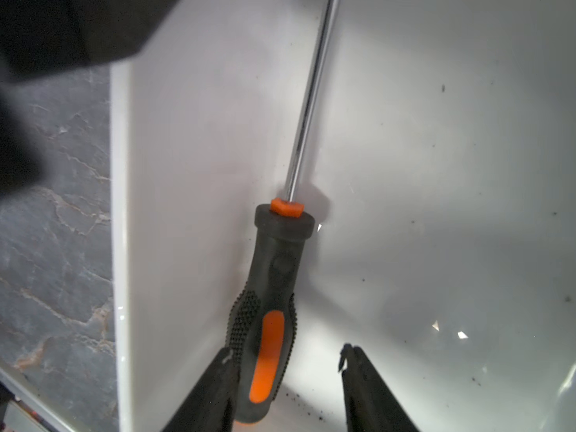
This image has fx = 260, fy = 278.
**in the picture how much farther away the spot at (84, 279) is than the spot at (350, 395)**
8.3cm.

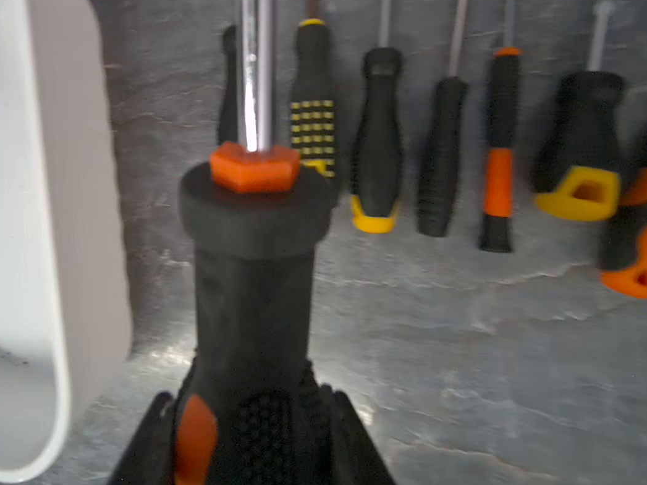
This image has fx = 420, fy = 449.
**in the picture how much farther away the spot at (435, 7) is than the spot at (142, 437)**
15.3cm.

